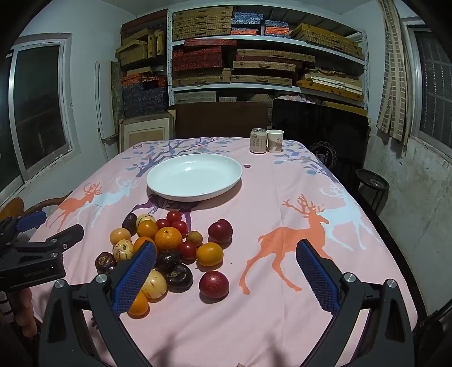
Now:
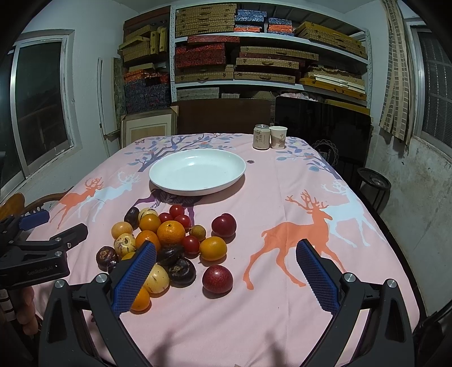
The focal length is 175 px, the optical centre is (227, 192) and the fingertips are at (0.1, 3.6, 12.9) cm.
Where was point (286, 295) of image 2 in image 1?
[283, 299]
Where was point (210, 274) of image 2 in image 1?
[206, 280]
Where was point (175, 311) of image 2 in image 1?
[173, 316]
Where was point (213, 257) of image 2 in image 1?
[210, 262]
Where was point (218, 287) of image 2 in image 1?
[214, 292]
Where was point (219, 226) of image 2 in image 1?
[215, 232]
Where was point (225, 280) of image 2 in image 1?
[221, 285]
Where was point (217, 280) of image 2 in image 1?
[213, 286]
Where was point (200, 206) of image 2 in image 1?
[197, 212]
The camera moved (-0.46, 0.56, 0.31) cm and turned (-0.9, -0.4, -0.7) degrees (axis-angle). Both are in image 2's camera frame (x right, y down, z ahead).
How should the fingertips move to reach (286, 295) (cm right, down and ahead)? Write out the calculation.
Same point in image 1: (283, 299)
Lens distortion: too large to triangulate
Depth by eye: about 19.4 cm
Right of the camera: about 8.0 cm
Down from the camera: about 13.7 cm
From the fingertips = (right, down, depth) - fingertips = (8.0, 13.7, 19.4) - (0.1, 3.6, 12.9) = (7.9, 10.1, 6.5) cm
If I closed now, would that point be between the fingertips? no
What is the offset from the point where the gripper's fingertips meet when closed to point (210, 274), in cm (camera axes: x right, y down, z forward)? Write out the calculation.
Same point in image 1: (206, 280)
Lens distortion: small
Without the rotation = (206, 280) rotated by (0.9, 0.4, 0.7) degrees = (206, 276)
Shift in x = 206 - 210 = -4 px, too small to triangulate
Depth by eye: about 19.4 cm
Right of the camera: about -2.1 cm
Down from the camera: about 10.0 cm
From the fingertips = (right, down, depth) - fingertips = (-2.1, 10.0, 19.4) - (0.1, 3.6, 12.9) = (-2.2, 6.4, 6.5) cm
If I closed now, would that point be between the fingertips? no
